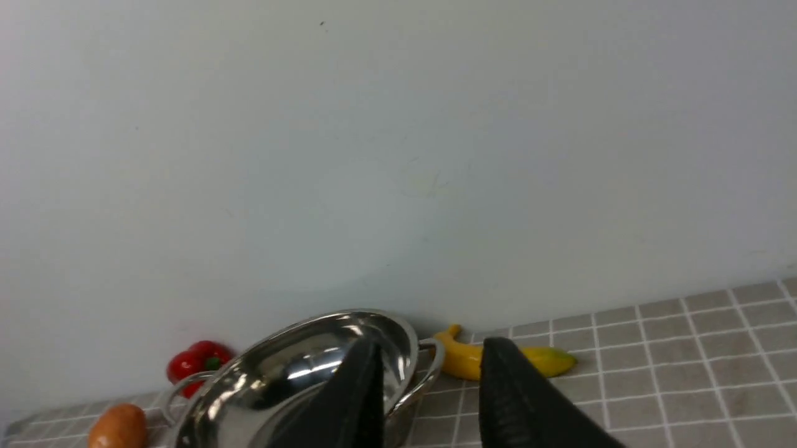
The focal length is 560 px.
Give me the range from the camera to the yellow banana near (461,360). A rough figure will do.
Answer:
Its depth is about 62cm.
